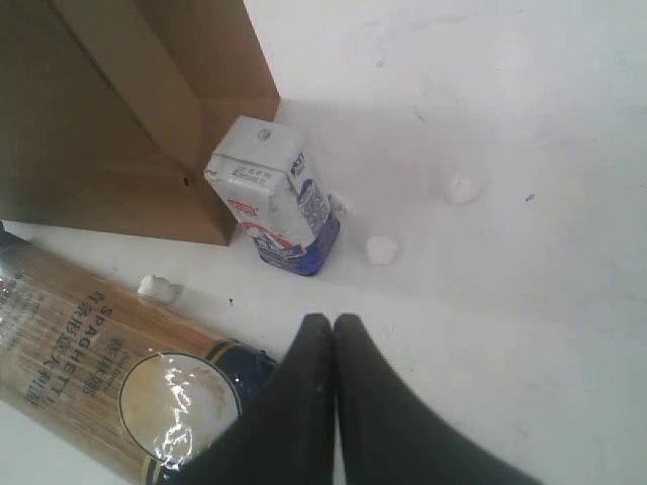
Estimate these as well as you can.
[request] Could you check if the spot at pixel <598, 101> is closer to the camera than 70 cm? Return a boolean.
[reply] true
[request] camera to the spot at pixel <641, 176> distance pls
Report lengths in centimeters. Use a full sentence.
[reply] The range from the camera to the spot at pixel <641, 176> is 32.0 cm.
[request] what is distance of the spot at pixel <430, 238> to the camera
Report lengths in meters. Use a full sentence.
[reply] Relative to the camera, the spot at pixel <430, 238> sits at a depth of 0.325 m.
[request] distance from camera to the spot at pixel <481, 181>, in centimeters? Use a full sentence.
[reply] The range from the camera to the spot at pixel <481, 181> is 34.1 cm.
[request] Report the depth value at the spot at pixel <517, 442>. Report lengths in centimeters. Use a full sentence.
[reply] The spot at pixel <517, 442> has a depth from the camera of 25.6 cm.
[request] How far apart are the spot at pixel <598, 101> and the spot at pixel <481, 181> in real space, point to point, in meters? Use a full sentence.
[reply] The distance separating the spot at pixel <598, 101> and the spot at pixel <481, 181> is roughly 0.107 m.
